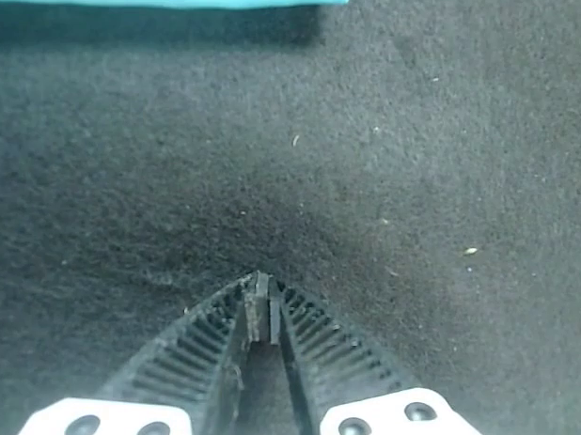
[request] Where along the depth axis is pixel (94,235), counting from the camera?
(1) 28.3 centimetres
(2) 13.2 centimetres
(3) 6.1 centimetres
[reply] (2)
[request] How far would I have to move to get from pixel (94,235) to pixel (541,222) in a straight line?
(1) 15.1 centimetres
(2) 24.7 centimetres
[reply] (1)
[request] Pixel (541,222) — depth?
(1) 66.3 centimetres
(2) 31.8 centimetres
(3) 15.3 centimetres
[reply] (3)
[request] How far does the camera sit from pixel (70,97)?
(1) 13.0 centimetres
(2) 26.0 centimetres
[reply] (1)
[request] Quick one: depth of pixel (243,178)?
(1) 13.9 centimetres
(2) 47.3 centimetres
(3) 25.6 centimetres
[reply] (1)
